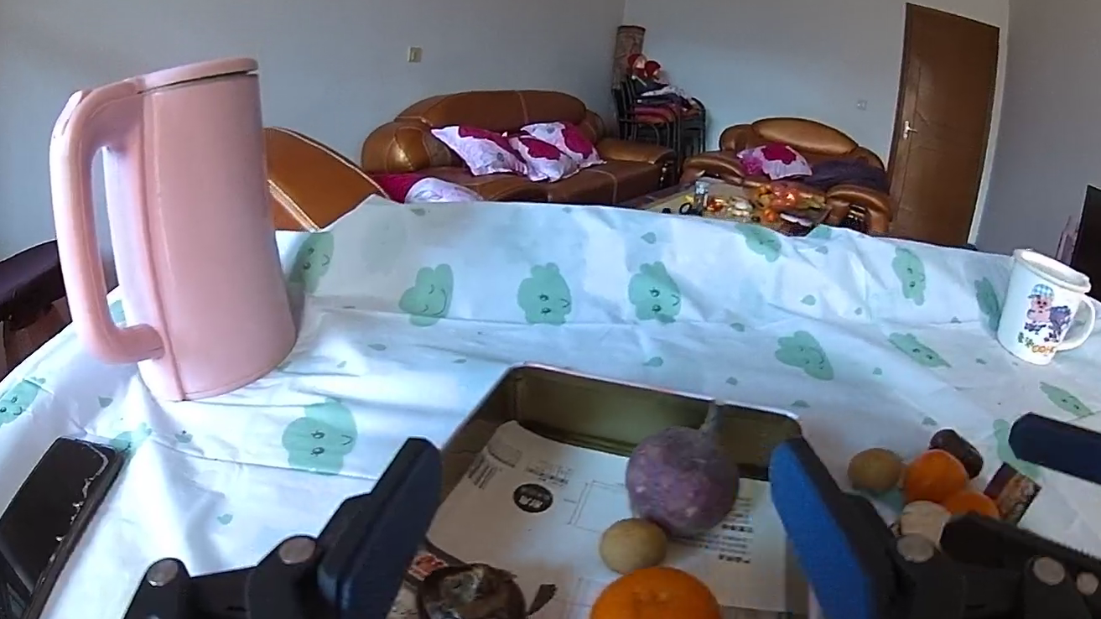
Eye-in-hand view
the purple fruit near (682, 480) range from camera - 19.8 cm
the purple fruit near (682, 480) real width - 4.5 cm
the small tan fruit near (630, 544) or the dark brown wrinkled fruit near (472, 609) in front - the dark brown wrinkled fruit
